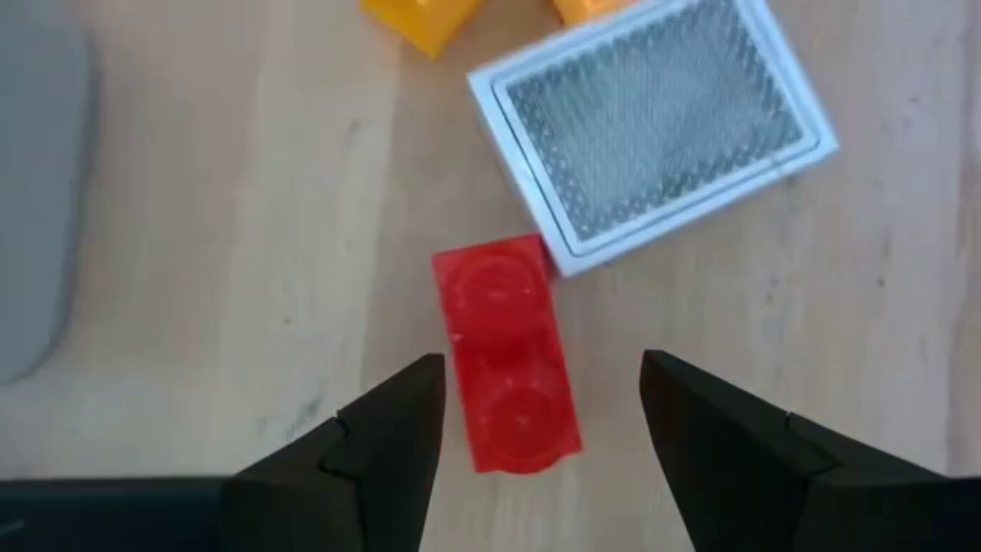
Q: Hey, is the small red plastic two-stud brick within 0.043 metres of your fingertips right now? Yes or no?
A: Yes.
